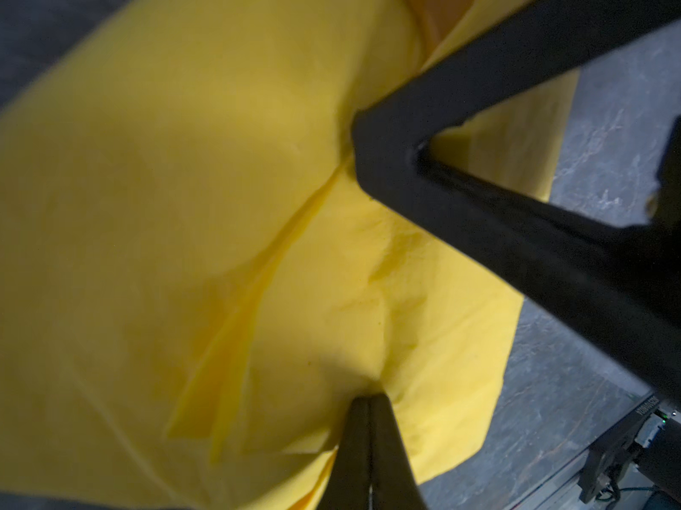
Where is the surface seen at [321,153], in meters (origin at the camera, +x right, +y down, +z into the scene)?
(-0.004, -0.021, 0.063)

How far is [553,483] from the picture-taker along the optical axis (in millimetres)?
218

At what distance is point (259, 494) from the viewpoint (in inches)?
3.35

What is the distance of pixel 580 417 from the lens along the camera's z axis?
0.200m

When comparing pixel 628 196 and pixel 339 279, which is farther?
pixel 628 196

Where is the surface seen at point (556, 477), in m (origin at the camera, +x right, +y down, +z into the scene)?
(0.173, 0.166, 0.217)

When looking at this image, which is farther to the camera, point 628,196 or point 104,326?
point 628,196

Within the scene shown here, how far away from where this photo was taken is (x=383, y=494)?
2.23 inches

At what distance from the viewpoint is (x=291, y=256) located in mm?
66

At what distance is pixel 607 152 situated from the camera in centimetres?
11.4

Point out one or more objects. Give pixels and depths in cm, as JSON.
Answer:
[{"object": "paper napkin", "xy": [215, 221], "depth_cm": 6.0}]

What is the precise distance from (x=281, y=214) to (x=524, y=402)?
0.168 m

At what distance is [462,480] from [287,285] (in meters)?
0.154

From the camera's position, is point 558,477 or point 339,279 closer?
point 339,279

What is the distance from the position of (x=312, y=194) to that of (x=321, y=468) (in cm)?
7.8

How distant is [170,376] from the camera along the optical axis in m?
0.066

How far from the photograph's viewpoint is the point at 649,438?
0.258m

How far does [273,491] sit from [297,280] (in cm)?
6.3
